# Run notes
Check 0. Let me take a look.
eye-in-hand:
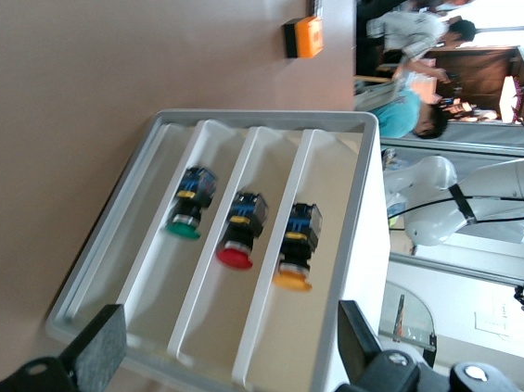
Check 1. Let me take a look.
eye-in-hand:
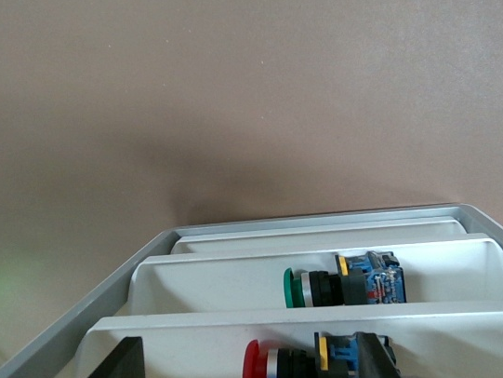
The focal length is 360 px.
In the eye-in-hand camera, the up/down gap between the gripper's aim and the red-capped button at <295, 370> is 2 centimetres down.
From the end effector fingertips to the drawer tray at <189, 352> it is 6 centimetres.
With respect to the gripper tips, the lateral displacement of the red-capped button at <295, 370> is 2 centimetres right.
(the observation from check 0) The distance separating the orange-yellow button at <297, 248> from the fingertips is 17 centimetres.
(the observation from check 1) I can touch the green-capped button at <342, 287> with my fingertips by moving 5 centimetres right, 1 centimetre up and 6 centimetres forward.
